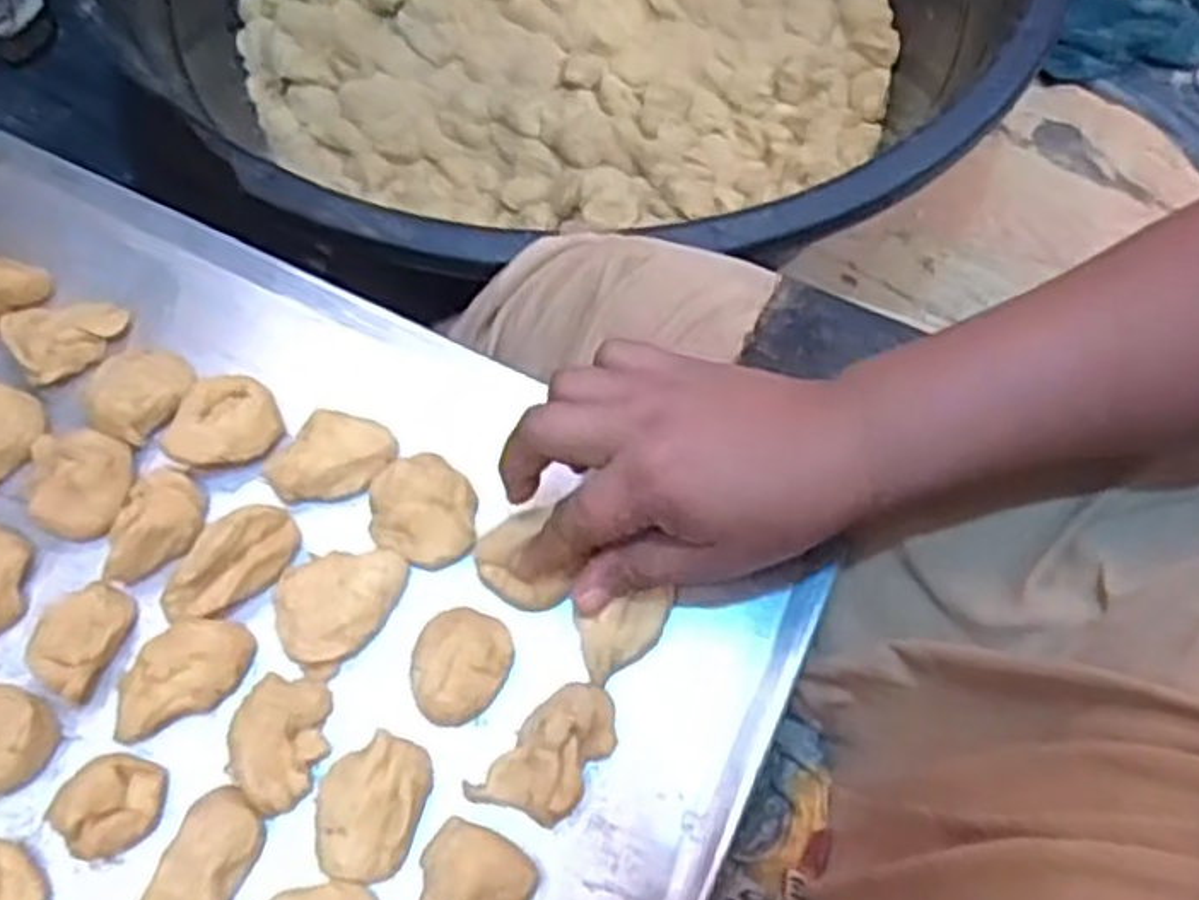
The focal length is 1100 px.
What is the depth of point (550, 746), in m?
0.391
